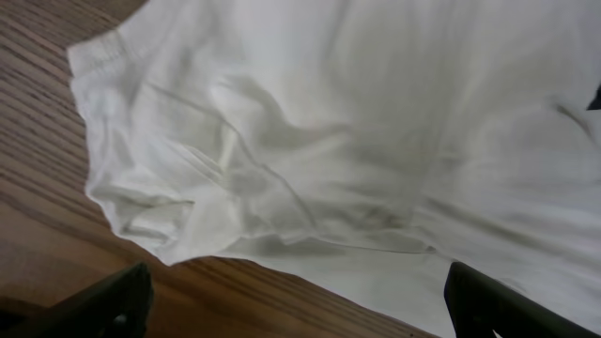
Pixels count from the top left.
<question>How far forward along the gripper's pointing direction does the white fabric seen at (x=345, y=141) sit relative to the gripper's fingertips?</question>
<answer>0.102 metres more.</answer>
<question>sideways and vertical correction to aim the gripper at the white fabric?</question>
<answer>Just 0.027 metres to the right and 0.007 metres up.</answer>
